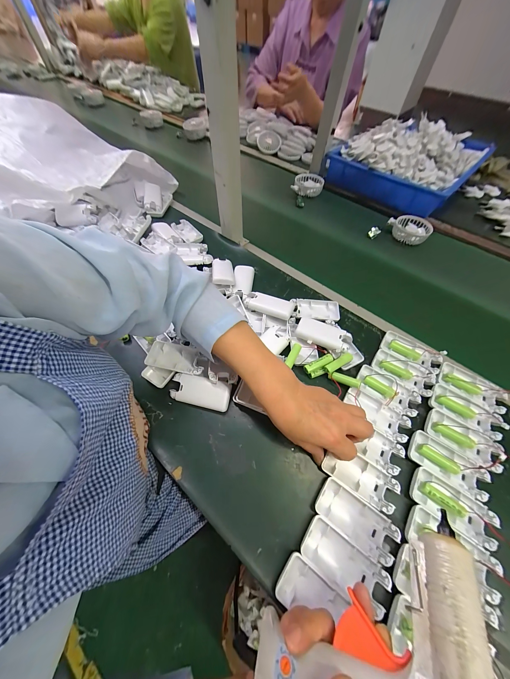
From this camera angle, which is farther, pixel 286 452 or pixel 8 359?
pixel 286 452

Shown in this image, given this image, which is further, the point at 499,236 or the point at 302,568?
the point at 499,236

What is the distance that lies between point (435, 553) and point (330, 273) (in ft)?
1.91

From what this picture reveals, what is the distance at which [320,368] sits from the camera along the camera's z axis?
0.37 metres

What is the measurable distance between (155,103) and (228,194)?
3.418 ft

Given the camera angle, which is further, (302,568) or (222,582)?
(222,582)

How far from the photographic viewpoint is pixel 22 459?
15.1cm

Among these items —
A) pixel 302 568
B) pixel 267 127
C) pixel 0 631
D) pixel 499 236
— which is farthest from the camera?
pixel 267 127

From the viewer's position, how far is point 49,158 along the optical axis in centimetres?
55.9

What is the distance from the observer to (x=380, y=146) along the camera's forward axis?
65.3 cm

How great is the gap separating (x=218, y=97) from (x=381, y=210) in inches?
20.01

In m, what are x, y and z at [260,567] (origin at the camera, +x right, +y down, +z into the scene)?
(0.007, 0.262, 0.257)

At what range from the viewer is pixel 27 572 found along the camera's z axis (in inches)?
5.97

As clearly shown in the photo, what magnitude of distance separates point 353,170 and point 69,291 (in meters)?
0.78

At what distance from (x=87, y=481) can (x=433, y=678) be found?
0.31 meters

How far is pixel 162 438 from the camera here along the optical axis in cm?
32.7

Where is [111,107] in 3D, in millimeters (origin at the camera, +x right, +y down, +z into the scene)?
(-704, -1139, 1094)

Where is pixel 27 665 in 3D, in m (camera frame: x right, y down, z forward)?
(-0.148, 0.213, 0.146)

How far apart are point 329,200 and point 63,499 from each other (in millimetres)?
861

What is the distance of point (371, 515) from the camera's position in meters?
0.28

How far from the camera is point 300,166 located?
82.7cm

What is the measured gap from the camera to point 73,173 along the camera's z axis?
532 millimetres

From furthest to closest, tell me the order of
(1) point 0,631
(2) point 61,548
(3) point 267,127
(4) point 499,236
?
(3) point 267,127 → (4) point 499,236 → (2) point 61,548 → (1) point 0,631
